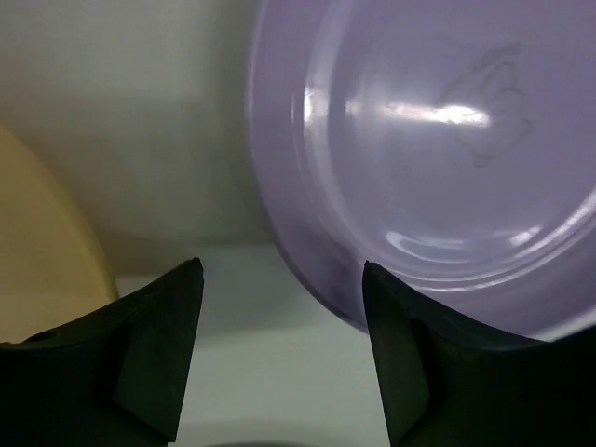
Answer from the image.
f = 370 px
To place the lilac plate at pixel (438, 140) at the pale orange plate at pixel (37, 270), would a person move it down or up in the picture?
Answer:
down
In terms of horizontal position, does the gripper sit left of the lilac plate at pixel (438, 140)? Reply YES or NO.
Answer:
YES
Would a 6 cm advance of the gripper push its fingertips past the spot where they're even with the lilac plate at pixel (438, 140)? Reply YES or NO.
Answer:
YES
which side of the image does the pale orange plate at pixel (37, 270) need to move toward to line up with the gripper?
Answer:
right
